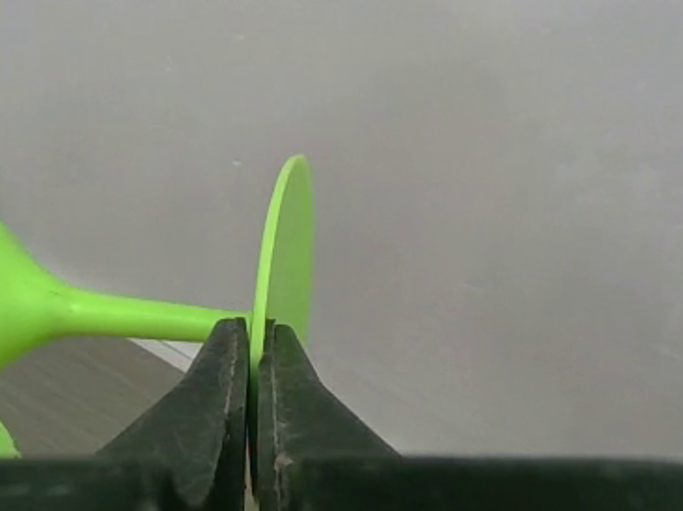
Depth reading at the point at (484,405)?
57.2 cm
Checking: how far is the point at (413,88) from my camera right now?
46.3 cm
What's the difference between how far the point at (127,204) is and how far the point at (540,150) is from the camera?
20.4 cm
